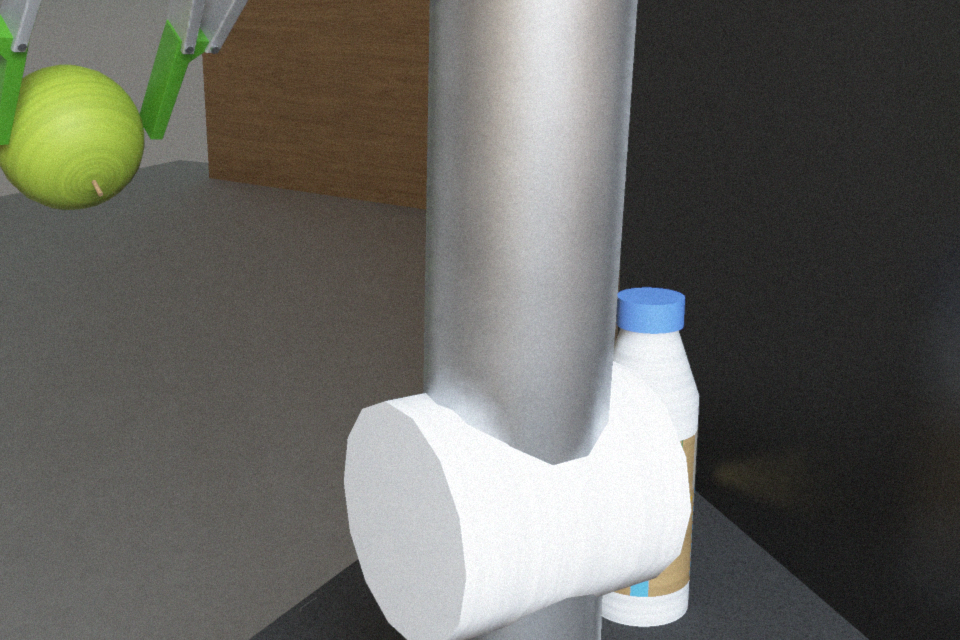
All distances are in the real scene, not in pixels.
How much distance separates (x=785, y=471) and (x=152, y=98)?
1.285 feet

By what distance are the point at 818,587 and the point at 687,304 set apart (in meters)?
0.18

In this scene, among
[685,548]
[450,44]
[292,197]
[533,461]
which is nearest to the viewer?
[450,44]

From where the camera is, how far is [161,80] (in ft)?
2.24

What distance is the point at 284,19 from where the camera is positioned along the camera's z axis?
5790 mm

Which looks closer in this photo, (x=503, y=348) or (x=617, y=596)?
(x=503, y=348)

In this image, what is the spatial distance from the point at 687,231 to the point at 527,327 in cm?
42.0

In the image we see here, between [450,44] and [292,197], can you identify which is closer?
[450,44]

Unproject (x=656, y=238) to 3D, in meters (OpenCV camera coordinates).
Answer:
(0.105, -0.049, 0.752)

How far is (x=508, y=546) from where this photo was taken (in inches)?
12.29

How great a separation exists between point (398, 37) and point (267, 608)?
145.23 inches

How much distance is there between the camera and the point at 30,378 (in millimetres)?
3329

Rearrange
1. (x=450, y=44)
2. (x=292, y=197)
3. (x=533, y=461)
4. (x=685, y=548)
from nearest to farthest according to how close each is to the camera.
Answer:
(x=450, y=44), (x=533, y=461), (x=685, y=548), (x=292, y=197)

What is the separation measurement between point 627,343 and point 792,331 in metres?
0.10

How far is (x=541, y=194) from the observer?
0.981 ft

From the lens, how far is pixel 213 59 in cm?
611.7

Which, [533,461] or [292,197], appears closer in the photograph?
[533,461]

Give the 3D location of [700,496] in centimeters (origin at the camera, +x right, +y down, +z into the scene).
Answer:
(12.6, 10.1, 72.1)

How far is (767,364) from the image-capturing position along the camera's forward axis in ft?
2.09

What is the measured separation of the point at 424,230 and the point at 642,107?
4395mm

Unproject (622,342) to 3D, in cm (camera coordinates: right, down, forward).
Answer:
(6.3, 1.0, 56.1)

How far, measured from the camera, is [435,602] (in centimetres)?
32.2

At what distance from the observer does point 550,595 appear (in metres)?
0.33
